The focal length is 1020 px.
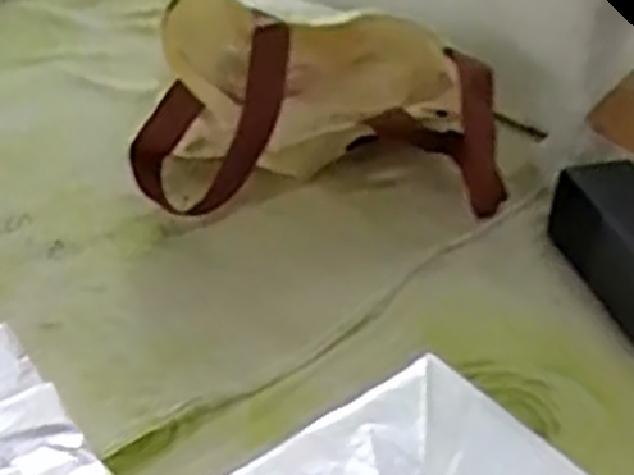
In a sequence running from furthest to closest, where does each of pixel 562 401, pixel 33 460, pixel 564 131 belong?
1. pixel 564 131
2. pixel 562 401
3. pixel 33 460

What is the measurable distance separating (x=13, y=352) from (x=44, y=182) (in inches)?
8.05

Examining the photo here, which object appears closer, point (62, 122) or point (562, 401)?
point (562, 401)

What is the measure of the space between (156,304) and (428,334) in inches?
6.18

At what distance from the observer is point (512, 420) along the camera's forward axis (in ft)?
1.740

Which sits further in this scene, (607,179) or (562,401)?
(607,179)

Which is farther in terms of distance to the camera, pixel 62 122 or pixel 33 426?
pixel 62 122

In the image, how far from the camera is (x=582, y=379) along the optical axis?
1.834ft

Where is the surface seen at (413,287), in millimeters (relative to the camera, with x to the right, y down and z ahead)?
(57, 30, 611)

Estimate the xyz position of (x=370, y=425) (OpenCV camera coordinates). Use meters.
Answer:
(0.027, 0.096, 0.519)

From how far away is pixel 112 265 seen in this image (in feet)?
2.046

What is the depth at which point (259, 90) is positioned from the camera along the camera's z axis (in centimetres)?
63.3

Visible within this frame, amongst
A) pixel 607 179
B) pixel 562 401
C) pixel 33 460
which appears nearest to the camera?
pixel 33 460

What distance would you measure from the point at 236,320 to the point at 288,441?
0.085 m

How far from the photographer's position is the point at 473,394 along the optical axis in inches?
21.29

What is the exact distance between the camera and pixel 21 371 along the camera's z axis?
0.509 meters

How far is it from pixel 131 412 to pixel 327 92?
0.899ft

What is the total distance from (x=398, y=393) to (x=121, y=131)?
12.11 inches

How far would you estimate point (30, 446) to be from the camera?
47.7cm

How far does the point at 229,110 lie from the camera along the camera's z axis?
671mm

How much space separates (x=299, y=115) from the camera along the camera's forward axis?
0.666m

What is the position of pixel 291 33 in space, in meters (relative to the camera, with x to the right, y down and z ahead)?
(-0.016, -0.128, 0.641)

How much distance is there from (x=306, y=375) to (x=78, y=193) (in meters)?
0.247
